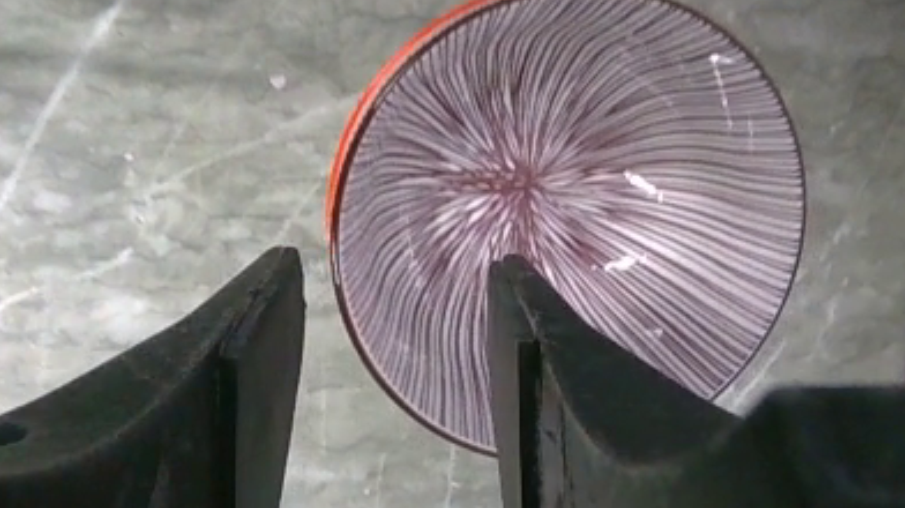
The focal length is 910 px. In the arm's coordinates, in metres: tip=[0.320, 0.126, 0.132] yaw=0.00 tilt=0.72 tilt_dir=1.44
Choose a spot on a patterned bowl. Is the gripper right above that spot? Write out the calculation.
Patterned bowl: at (576, 125)
Where the gripper would land: (386, 182)
Error right in the picture: about 0.049 m
Error up in the picture: about 0.012 m
Picture right, in the arm's axes = (cos(yaw), sin(yaw)) = (cos(0.00), sin(0.00)) = (1.000, 0.000)
Picture up, in the arm's axes = (-sin(yaw), cos(yaw)) = (0.000, 1.000)
Move = error right * picture right + error up * picture up = 0.049 * (1.000, 0.000) + 0.012 * (0.000, 1.000) = (0.049, 0.012) m
Goal = tip + move = (0.320, 0.126) + (0.049, 0.012) = (0.369, 0.138) m
Distance to move = sqrt(0.049^2 + 0.012^2) = 0.050 m
Lined up (within 0.02 m)? 0.050 >= 0.02, so no
